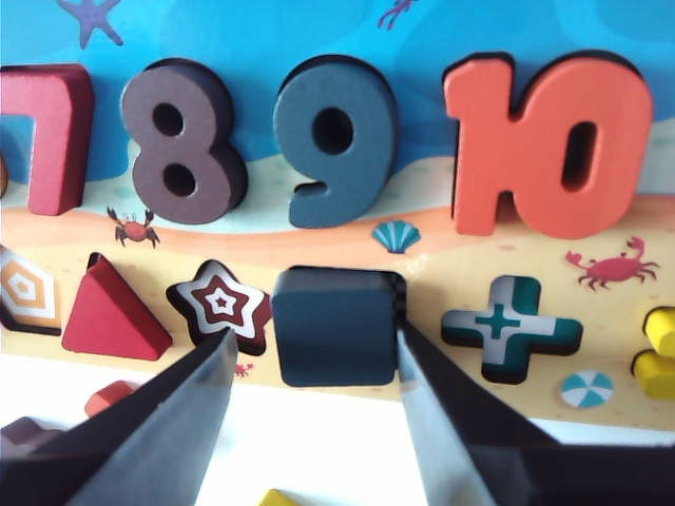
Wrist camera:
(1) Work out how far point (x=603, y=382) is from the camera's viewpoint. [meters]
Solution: That's 0.131 m.
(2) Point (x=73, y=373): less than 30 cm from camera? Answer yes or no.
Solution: yes
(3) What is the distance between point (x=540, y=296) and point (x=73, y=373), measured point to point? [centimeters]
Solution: Estimated: 16.3 cm.
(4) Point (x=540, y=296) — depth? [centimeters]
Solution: Maybe 12.3 cm.
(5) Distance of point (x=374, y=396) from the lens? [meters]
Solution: Its depth is about 0.151 m.
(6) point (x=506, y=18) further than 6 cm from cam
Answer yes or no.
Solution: yes
